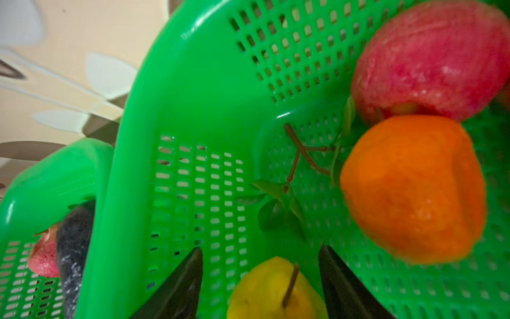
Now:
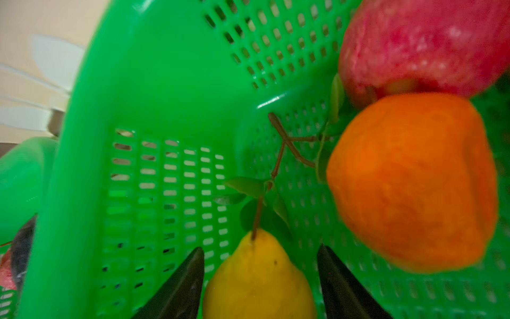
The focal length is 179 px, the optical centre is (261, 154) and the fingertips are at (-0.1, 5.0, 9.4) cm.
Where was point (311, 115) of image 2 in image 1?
[323, 127]
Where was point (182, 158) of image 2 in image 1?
[209, 161]
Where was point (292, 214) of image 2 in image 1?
[306, 216]
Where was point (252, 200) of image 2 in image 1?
[270, 201]
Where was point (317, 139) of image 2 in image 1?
[330, 150]
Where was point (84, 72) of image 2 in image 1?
[136, 88]
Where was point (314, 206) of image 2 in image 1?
[325, 209]
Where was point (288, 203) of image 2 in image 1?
[302, 206]
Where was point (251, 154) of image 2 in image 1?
[267, 160]
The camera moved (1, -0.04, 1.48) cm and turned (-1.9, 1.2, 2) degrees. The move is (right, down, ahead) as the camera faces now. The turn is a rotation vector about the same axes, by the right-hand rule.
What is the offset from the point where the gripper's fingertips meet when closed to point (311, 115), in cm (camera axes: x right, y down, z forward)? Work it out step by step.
Same point in image 1: (323, 127)
Lens distortion: small
With the camera's turn undone = (323, 127) rotated by (1.9, -1.2, -2) degrees = (318, 119)
Disparity in x = 318 - 311 = 7 px, too small to triangulate
Depth by eye ≈ 12.4 cm
Right of the camera = (x - centre x) * depth / focal length = (311 - 261) * 12.4 / 179 = 3.5 cm
Down from the camera = (y - centre y) * depth / focal length = (115 - 154) * 12.4 / 179 = -2.7 cm
From the fingertips = (right, down, depth) - fingertips = (3.5, -2.7, 12.4) - (-0.1, 5.0, 9.4) = (3.6, -7.7, 3.0) cm
Between the fingers? no
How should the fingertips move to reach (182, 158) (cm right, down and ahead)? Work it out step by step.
Same point in image 1: (209, 161)
Lens distortion: small
With the camera's turn undone = (209, 161) rotated by (1.9, -1.2, -2) degrees = (205, 157)
Disparity in x = 205 - 182 = 23 px
Pixels from centre = 205 - 261 = -56 px
Depth = (focal length * move right - pixels from centre * move ahead) / disparity = (179 * 1 - (-56) * 1.48) / 23 = (179 - (-82.88)) / 23 = 261.88 / 23 = 11.4 cm
Right of the camera = (x - centre x) * depth / focal length = (182 - 261) * 11.4 / 179 = -5.0 cm
Down from the camera = (y - centre y) * depth / focal length = (158 - 154) * 11.4 / 179 = 0.3 cm
From the fingertips = (right, down, depth) - fingertips = (-5.0, 0.3, 11.4) - (-0.1, 5.0, 9.4) = (-4.9, -4.7, 2.0) cm
Between the fingers? no
